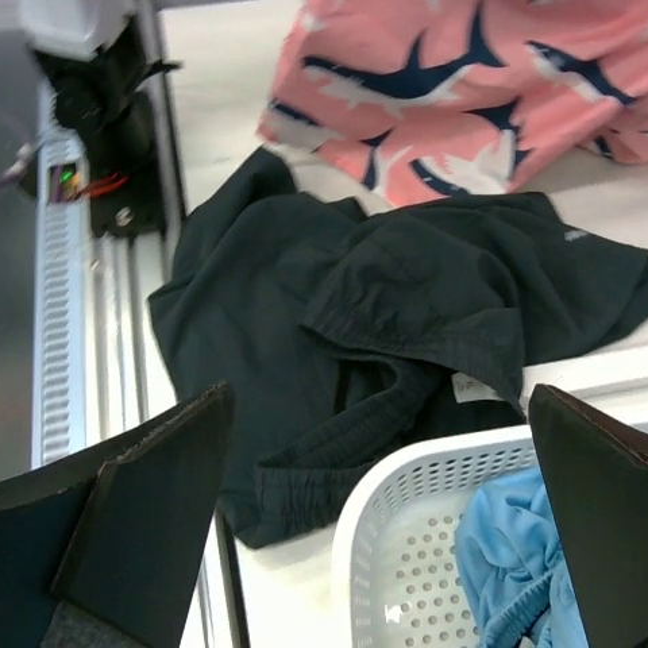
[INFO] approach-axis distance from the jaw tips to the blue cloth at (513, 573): 2cm.
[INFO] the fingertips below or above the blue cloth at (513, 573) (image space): Above.
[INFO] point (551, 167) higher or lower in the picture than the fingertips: Higher.
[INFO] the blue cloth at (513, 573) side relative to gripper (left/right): Right.
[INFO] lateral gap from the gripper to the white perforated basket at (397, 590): Right 1cm.
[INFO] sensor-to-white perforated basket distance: 37cm.
